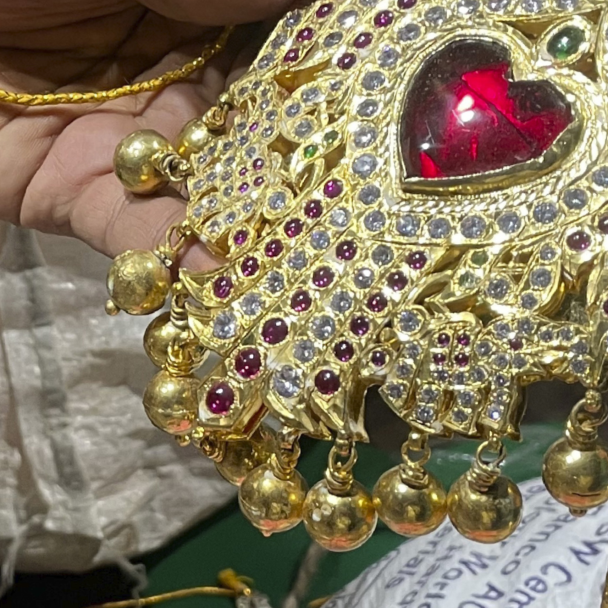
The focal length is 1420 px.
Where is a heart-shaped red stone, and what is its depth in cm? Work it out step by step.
Position in the image: (477, 114)
Endpoints: (401, 124), (568, 103)
Size in pixels = √((568 − 401)² + (124 − 103)²) = 168 px
Actual size ≈ 2.7 cm
Distance from the camera = focal length × actual size ÷ size in pixels = 1420 × 2.7 ÷ 168 = 22.8 cm
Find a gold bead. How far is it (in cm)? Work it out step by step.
Position in the image: (485, 508)
Endpoints: (448, 502), (521, 515)
Size in pixels = √((521 − 448)² + (515 − 502)²) = 74 px
Actual size ≈ 1.1 cm
Distance from the camera = focal length × actual size ÷ size in pixels = 1420 × 1.1 ÷ 74 = 21.1 cm
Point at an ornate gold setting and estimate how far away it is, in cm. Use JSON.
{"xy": [470, 237], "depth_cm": 22.0}
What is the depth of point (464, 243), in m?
0.22
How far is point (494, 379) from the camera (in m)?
0.21
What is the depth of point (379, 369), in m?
0.22
